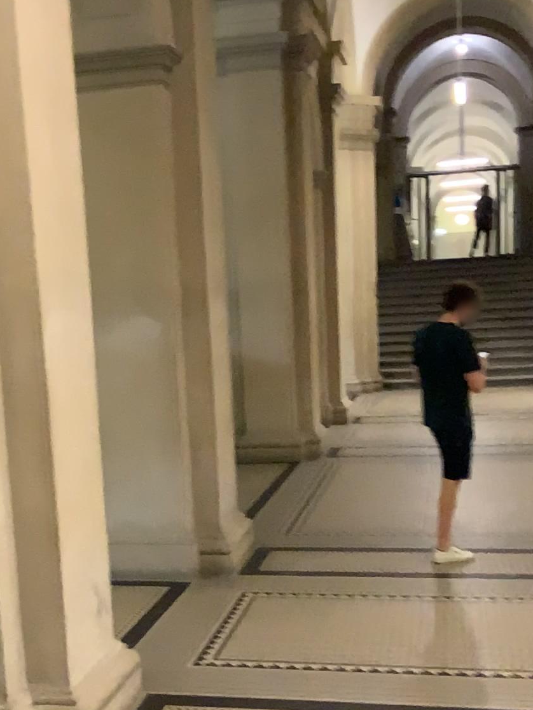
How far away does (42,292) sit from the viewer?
3.79 meters

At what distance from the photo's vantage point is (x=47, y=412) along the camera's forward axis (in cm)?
382

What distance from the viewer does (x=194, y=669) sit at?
4.75 metres

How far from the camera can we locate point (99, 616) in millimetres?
4183

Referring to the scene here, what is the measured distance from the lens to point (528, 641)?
15.9ft
